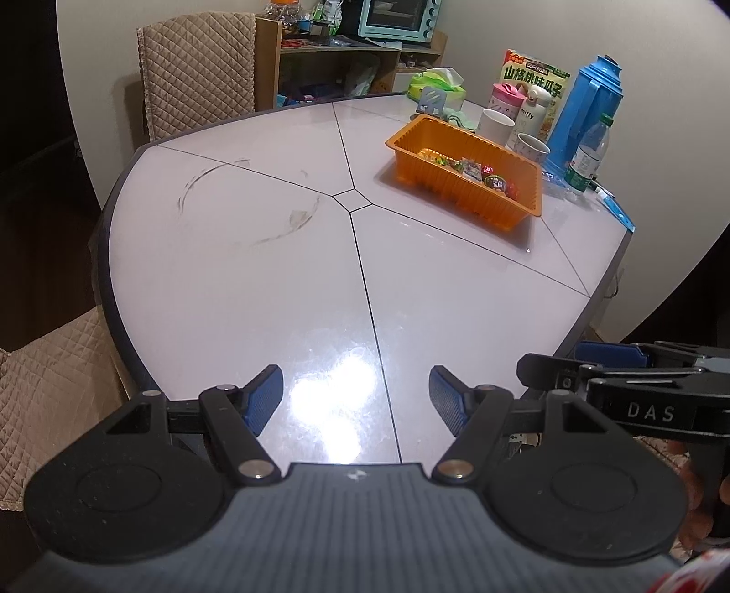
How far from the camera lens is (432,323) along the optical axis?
396 mm

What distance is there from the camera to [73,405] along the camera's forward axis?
50.6 cm

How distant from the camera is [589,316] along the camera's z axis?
44.8cm

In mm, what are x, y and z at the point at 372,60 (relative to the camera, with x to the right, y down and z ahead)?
(77, -1047, 1315)

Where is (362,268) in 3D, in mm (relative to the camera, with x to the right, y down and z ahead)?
(8, -25, 431)

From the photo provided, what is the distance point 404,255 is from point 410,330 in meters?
0.119

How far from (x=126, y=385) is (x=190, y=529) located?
0.339 m

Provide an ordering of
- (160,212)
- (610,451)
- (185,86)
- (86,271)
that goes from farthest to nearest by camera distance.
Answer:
1. (86,271)
2. (185,86)
3. (160,212)
4. (610,451)

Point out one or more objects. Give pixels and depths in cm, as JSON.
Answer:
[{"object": "orange tray", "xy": [456, 187], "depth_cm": 52.2}]

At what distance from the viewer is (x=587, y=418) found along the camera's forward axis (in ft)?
0.231

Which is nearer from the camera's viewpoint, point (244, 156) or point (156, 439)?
point (156, 439)

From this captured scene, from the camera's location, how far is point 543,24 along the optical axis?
36.95 inches

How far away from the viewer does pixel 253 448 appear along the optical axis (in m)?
0.067

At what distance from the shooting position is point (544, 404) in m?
0.085

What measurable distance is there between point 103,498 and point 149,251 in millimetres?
431

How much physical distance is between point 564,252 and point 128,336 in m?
0.681

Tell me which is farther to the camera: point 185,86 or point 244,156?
point 185,86

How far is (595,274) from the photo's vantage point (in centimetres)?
51.6
